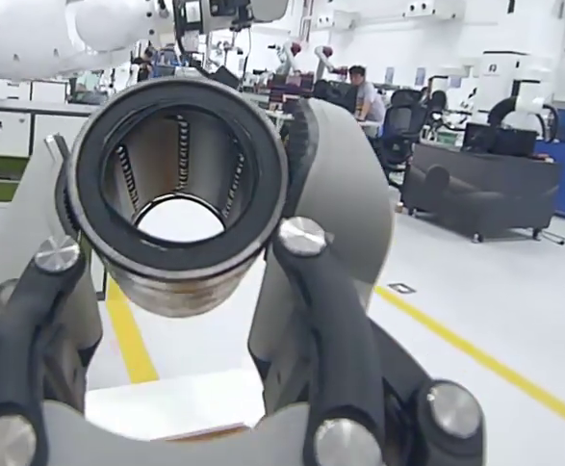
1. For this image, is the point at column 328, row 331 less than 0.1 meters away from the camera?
Yes.
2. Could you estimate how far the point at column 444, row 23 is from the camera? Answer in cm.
595.6 centimeters.
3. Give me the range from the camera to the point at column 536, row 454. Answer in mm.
1686 millimeters.
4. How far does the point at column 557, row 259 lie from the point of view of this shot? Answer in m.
3.492 meters.
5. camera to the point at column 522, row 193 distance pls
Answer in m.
3.581 meters.
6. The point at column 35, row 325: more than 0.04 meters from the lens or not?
Yes.
